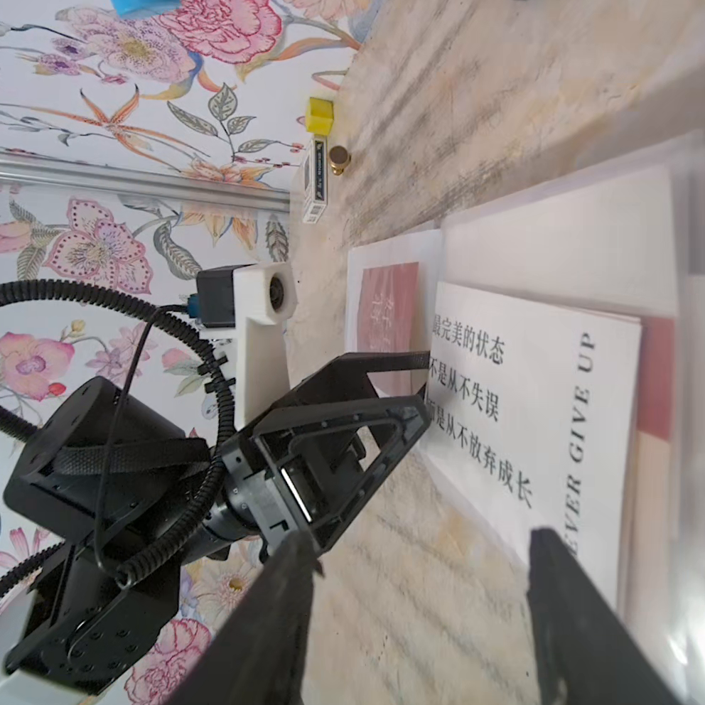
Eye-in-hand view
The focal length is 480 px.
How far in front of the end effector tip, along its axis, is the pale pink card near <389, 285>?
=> Approx. 12.0 inches.
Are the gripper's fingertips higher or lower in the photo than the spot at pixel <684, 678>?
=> Higher.
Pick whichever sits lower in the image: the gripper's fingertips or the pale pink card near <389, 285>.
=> The gripper's fingertips.
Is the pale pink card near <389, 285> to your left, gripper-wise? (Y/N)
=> Y.
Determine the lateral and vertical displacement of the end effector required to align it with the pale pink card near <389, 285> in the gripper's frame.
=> Left 1.1 inches, down 3.5 inches.
